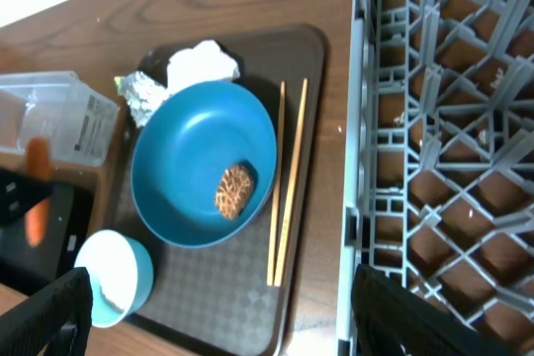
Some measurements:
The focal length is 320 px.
(1) gap between jaw tips and the black tray @ (x=213, y=310)? [inches] A rough figure will do.
Solution: 12
(2) Which way must you shift to be aligned with the bowl @ (x=206, y=133): left or right?
Solution: left
(3) Suppose you drive the end effector forward by 18 inches. Would you still come up short of the bowl @ (x=206, y=133)? Write 1 for yes and 0 for no.
Solution: 0
(4) How far must the fingertips go to be at the brown food scrap @ (x=234, y=189)? [inches] A rough figure will do.
Solution: 11
